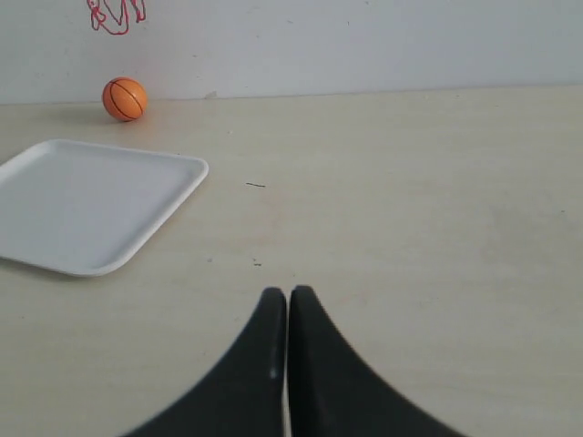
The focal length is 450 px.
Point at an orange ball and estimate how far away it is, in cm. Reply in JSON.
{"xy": [124, 97], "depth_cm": 61.8}
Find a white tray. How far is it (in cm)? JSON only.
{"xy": [82, 204], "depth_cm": 48.7}
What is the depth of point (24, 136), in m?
0.646
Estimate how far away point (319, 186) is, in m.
0.473
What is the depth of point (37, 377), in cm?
31.5
